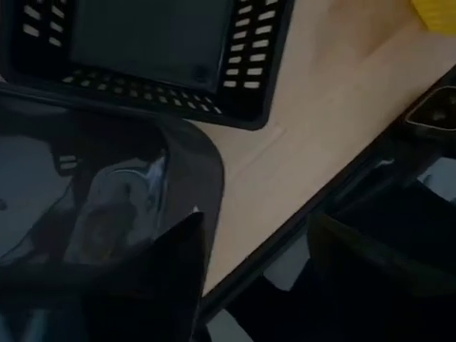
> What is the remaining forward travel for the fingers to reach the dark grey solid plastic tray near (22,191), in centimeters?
roughly 6.7 cm
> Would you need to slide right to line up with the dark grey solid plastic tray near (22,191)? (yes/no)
no
